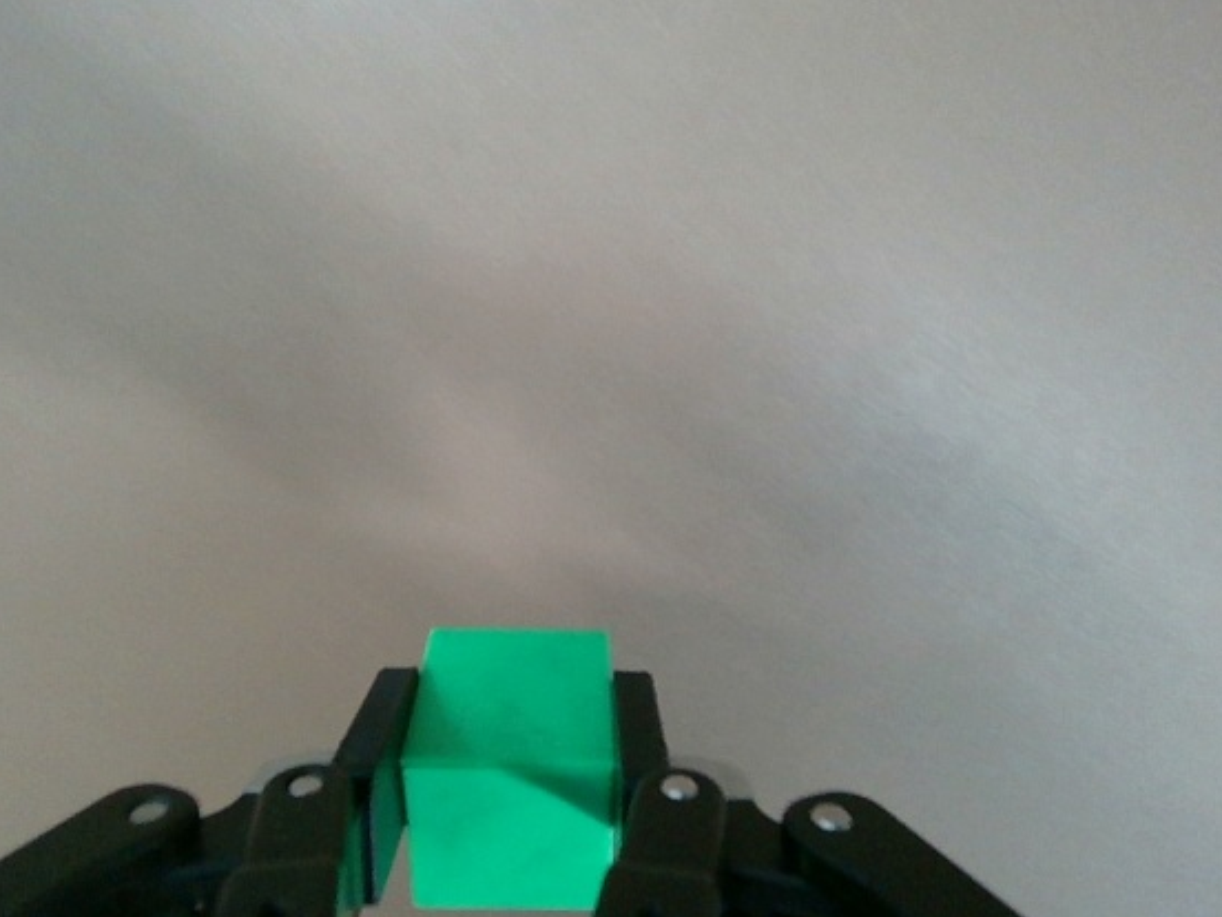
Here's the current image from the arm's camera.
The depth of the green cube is 12.9 cm.
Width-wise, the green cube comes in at 3.3 cm.
